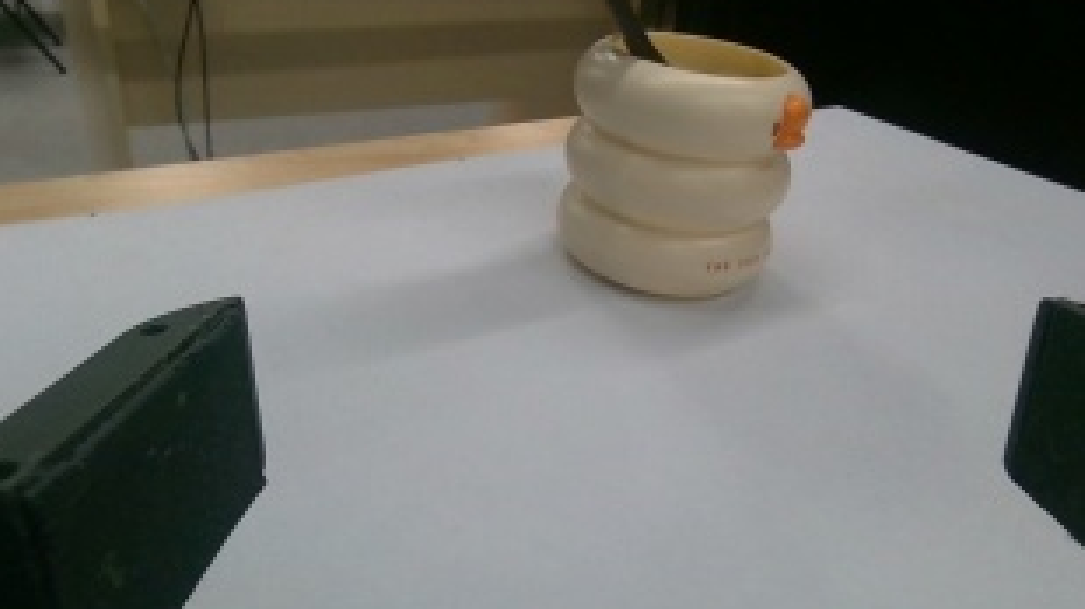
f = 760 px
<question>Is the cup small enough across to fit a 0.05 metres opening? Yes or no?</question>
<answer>no</answer>
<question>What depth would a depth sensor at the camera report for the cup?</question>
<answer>Its depth is about 0.300 metres.</answer>
